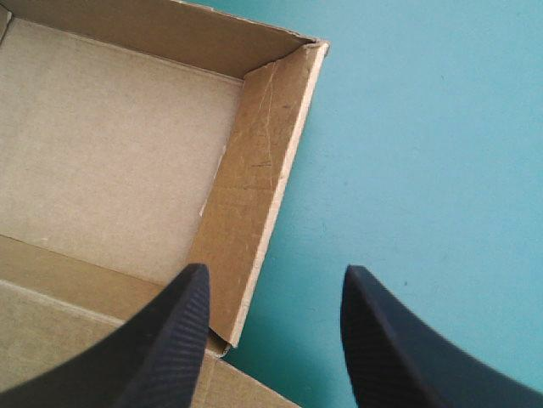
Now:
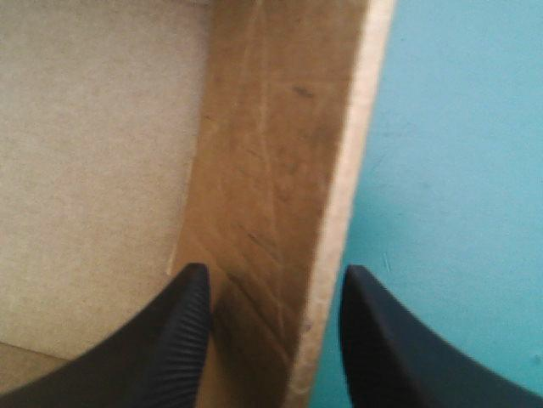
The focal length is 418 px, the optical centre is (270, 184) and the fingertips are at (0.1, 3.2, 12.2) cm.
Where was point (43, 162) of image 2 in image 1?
[139, 157]
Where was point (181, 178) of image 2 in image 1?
[215, 170]
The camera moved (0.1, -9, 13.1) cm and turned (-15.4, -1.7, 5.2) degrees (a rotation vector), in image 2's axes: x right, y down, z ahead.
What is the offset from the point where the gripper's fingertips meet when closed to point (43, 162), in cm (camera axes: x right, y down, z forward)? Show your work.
In image 1: (139, 157)
Lens distortion: small
Corrected for the turn = (139, 157) rotated by (15.4, 1.7, -5.2) degrees = (139, 53)
Shift in y = 53 - 162 = -109 px
Pixels from centre = 53 - 184 = -131 px
Depth = (focal length * move down - pixels from centre * move ahead) / shift = (418 * (-9) - (-131) * 13.1) / (-109) = (-3762 - (-1716.1)) / (-109) = -2045.9 / (-109) = 18.8 cm
Right of the camera: about -10.1 cm
Down from the camera: about -1.0 cm
Offset = (right, down, depth) - fingertips = (-10.1, -1.0, 18.8) - (0.1, 3.2, 12.2) = (-10.2, -4.2, 6.6) cm
Is that point where the fingertips would close? no
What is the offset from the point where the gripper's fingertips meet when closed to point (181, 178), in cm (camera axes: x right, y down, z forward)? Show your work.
In image 1: (215, 170)
Lens distortion: small
Corrected for the turn = (215, 170) rotated by (15.4, 1.7, -5.2) degrees = (219, 59)
Shift in y = 59 - 178 = -119 px
Pixels from centre = 59 - 184 = -125 px
Depth = (focal length * move down - pixels from centre * move ahead) / shift = (418 * (-9) - (-125) * 13.1) / (-119) = (-3762 - (-1637.5)) / (-119) = -2124.5 / (-119) = 17.9 cm
Right of the camera = (x - centre x) * depth / focal length = (181 - 270) * 17.9 / 418 = -3.8 cm
Down from the camera = (y - centre y) * depth / focal length = (178 - 184) * 17.9 / 418 = -0.3 cm
Offset = (right, down, depth) - fingertips = (-3.8, -0.3, 17.9) - (0.1, 3.2, 12.2) = (-3.9, -3.5, 5.7) cm
Is that point where the fingertips would close? no
